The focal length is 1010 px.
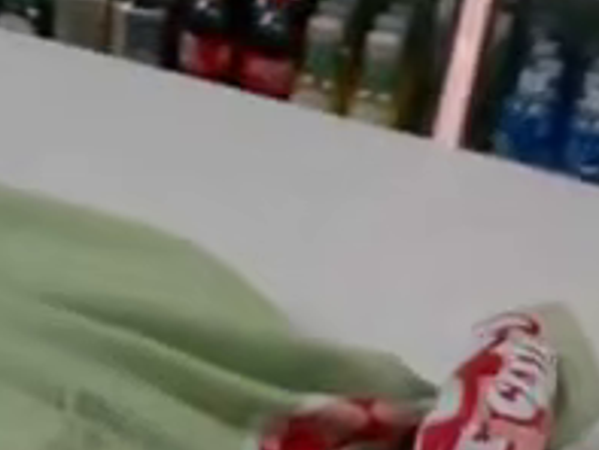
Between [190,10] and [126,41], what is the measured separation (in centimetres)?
8.7

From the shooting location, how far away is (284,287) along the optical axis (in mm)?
288

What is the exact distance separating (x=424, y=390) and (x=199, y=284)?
0.062 m

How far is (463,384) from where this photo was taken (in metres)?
0.237

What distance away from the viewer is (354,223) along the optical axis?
0.326 meters

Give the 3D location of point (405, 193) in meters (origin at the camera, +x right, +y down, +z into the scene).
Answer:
(0.037, -0.011, 0.349)

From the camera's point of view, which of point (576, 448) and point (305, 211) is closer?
point (576, 448)

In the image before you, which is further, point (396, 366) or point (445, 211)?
point (445, 211)

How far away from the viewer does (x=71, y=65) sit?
396 millimetres

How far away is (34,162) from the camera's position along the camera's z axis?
0.329m

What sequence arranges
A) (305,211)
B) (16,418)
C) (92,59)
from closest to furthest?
(16,418) < (305,211) < (92,59)

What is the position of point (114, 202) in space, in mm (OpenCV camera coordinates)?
(-53, -6, 314)

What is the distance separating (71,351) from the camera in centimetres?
24.6

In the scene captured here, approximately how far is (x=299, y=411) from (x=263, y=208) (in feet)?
0.294

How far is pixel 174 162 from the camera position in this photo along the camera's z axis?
13.55 inches

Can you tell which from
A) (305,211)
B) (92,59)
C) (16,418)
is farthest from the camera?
(92,59)

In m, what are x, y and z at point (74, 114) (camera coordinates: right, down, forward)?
(-0.073, -0.036, 0.361)

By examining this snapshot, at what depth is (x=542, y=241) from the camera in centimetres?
33.2

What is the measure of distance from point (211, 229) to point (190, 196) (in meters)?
0.020

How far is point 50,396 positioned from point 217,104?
176 millimetres

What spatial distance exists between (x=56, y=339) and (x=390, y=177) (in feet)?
0.482

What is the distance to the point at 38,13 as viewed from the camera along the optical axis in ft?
4.286
